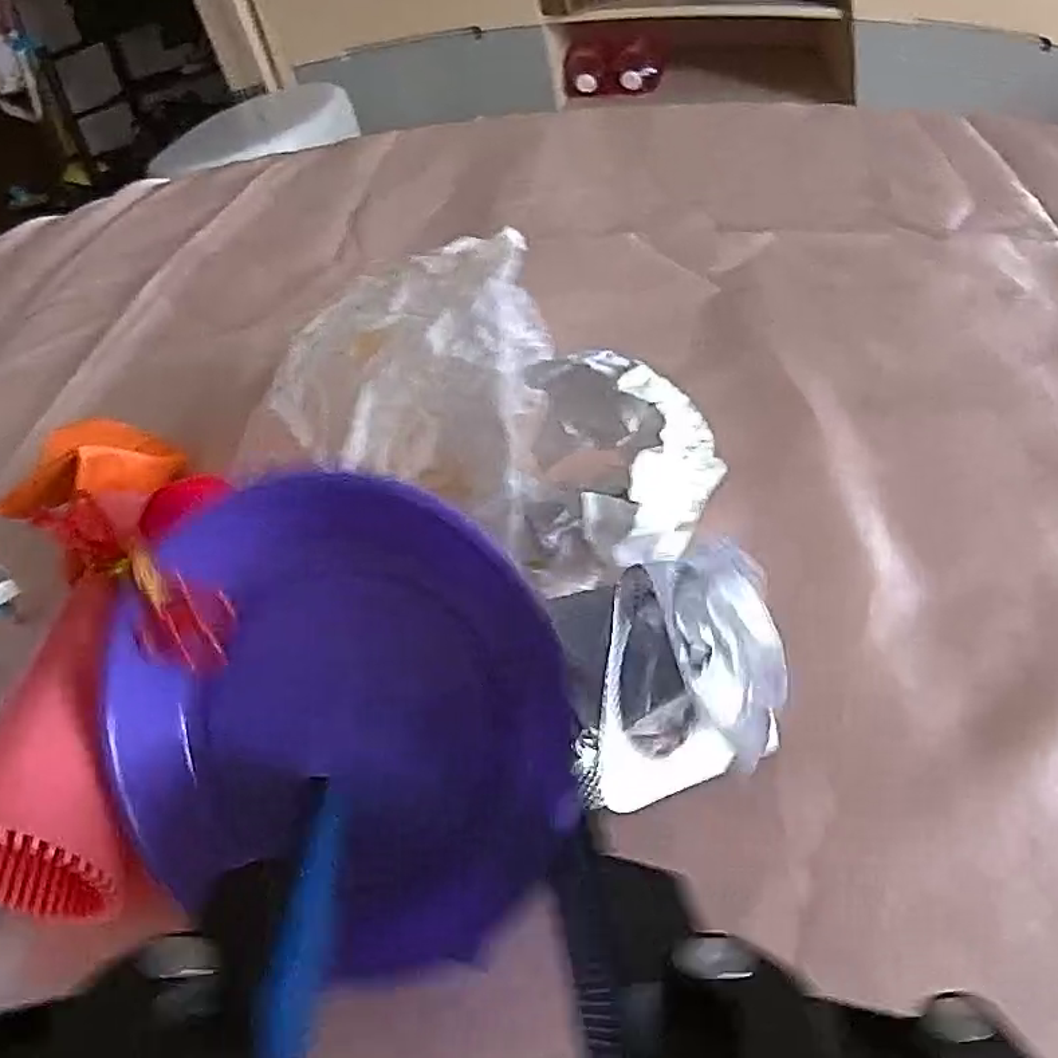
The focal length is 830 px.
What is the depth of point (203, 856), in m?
0.127
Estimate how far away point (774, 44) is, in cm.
119.3
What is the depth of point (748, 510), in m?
0.164
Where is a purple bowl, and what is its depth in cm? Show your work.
Location: (397, 668)
Edges: (294, 474), (379, 976)
Span in pixels = sqrt((379 - 294)**2 + (976 - 474)**2) = 509 px
True span ~ 7.8 cm
Distance from the camera = focal length * true span / span in pixels = 830 * 7.8 / 509 = 12.7 cm
